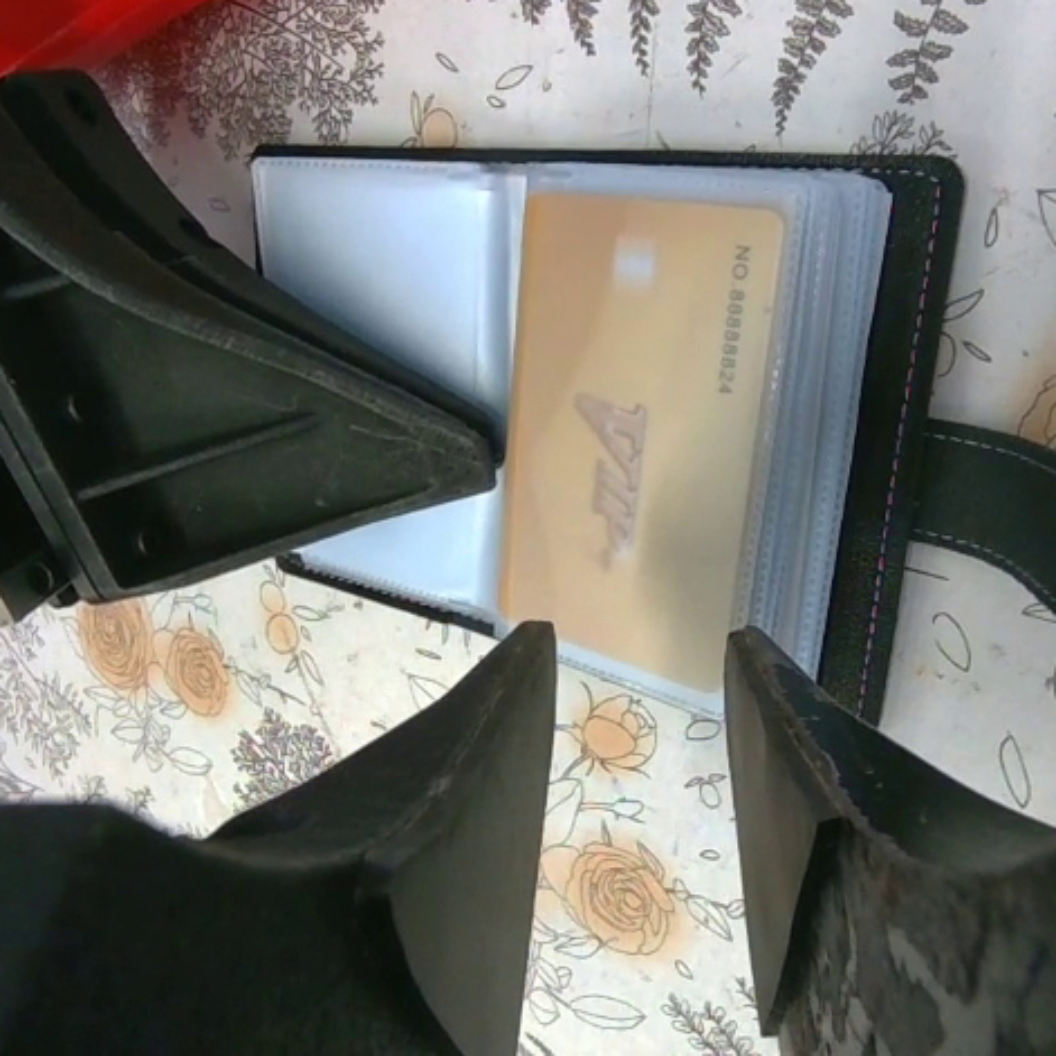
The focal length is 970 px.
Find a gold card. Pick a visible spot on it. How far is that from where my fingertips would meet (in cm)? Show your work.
Where the fingertips would meet: at (638, 648), depth ≈ 14.9 cm
Gold card: at (651, 272), depth ≈ 16.9 cm
Forward = object depth - fingertip depth = 16.9 - 14.9 = 2.0 cm
Right of the fingertips ≈ 0.2 cm
Down from the fingertips ≈ -6.3 cm
Distance = √(forward² + right² + down²) = √(2.0² + 0.2² + (-6.3)²) = 6.6 cm
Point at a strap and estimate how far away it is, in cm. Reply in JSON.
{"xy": [1021, 507], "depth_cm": 15.8}
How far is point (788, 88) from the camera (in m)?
0.17
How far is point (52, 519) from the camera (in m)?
0.19
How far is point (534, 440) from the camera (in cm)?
18.9
